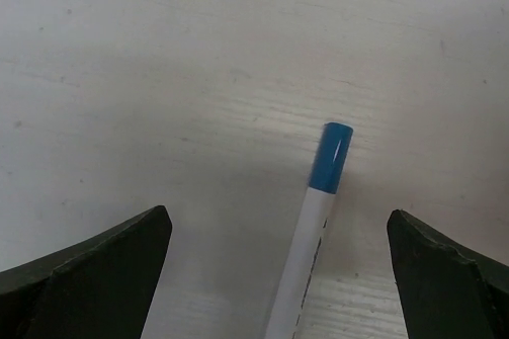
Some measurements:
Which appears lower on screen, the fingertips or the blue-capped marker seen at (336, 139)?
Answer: the fingertips
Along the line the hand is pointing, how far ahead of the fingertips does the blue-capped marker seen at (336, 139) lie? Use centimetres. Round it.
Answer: 4cm
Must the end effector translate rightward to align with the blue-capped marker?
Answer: yes
